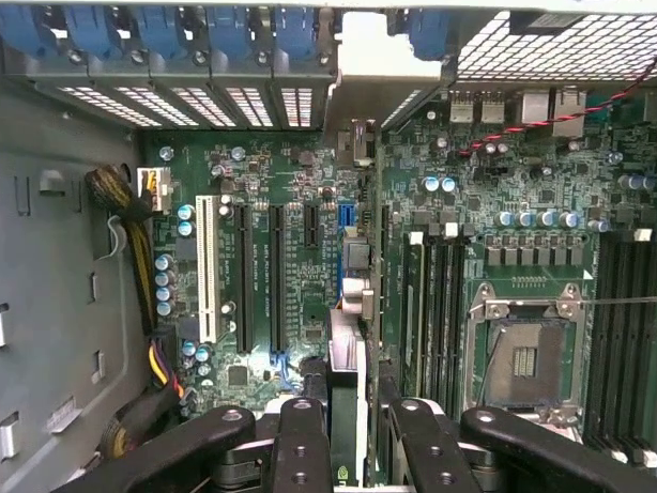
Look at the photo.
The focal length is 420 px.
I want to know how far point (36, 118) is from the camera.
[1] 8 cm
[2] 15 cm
2
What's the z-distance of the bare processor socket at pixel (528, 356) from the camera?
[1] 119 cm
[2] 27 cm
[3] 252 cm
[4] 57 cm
2
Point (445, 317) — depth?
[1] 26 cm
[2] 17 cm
1
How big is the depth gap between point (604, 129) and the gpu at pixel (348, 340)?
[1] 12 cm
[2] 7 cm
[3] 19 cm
1
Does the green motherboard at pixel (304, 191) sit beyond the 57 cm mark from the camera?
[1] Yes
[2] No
2
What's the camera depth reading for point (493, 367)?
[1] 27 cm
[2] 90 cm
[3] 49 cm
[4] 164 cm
1
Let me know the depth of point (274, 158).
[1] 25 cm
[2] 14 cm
1
